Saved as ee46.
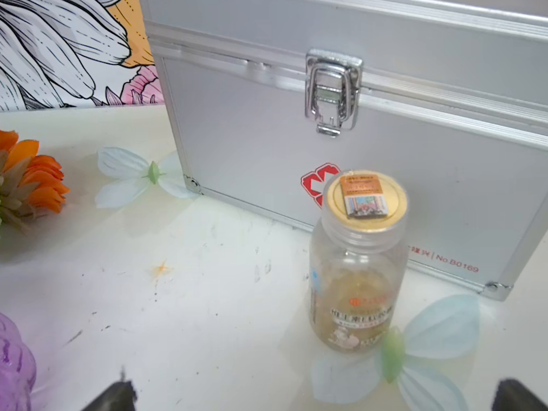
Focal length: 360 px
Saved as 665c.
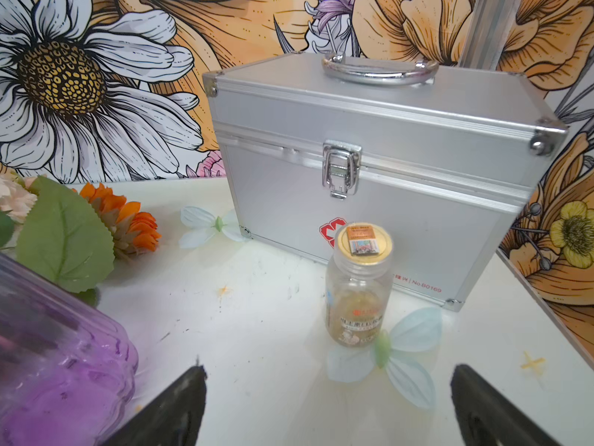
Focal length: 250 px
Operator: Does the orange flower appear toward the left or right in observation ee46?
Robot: left
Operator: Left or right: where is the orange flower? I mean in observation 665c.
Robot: left
